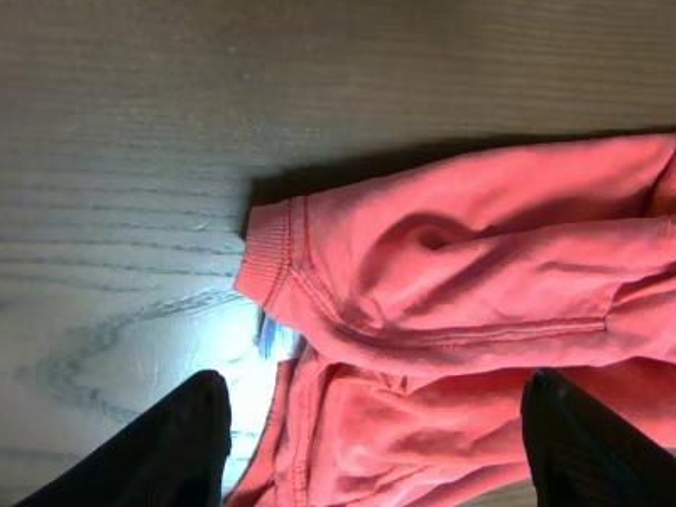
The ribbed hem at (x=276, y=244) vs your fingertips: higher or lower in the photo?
higher
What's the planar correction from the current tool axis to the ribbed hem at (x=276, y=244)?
left: 3.9 cm, down: 3.5 cm
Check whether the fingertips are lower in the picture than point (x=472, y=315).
yes
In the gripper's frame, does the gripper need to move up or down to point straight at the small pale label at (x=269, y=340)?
down
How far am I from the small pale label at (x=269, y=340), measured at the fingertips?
15.6 cm
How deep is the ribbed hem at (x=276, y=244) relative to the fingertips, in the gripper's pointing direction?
11.1 cm
